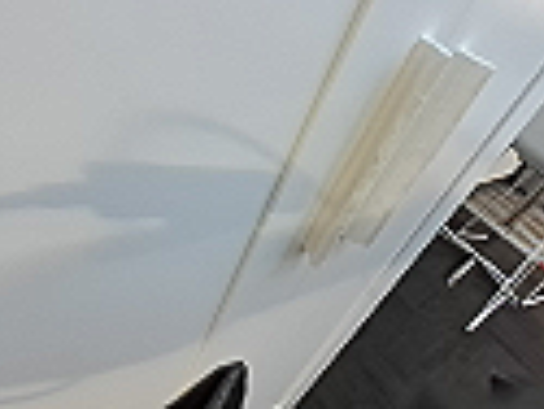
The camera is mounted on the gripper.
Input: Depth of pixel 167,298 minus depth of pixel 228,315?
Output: approximately -0.091 m
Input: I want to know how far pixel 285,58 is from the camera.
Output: approximately 0.218 m
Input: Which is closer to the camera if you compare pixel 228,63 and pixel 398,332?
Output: pixel 228,63
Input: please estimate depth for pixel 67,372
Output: approximately 0.278 m
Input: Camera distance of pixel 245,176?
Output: approximately 0.263 m
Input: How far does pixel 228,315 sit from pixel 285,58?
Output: approximately 0.264 m
